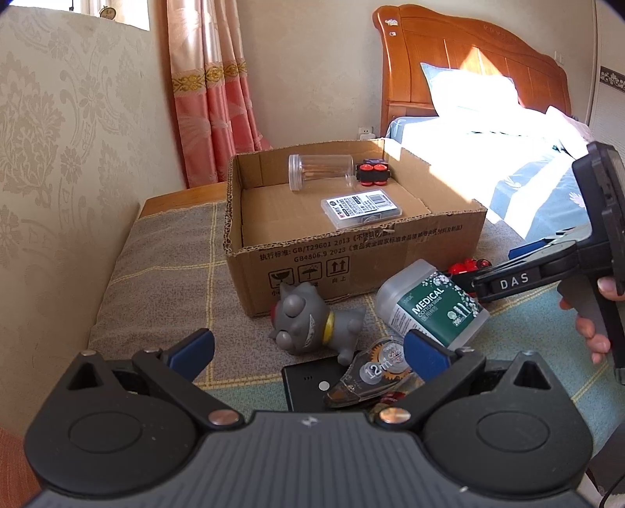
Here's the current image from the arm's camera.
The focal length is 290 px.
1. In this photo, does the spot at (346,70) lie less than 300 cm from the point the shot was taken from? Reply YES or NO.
YES
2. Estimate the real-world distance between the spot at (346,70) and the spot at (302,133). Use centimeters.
~41.8 cm
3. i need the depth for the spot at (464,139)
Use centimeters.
~102.3 cm
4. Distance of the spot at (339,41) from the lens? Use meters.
~1.135 m
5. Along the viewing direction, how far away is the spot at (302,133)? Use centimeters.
~141.4 cm
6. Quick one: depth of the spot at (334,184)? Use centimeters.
~43.8 cm
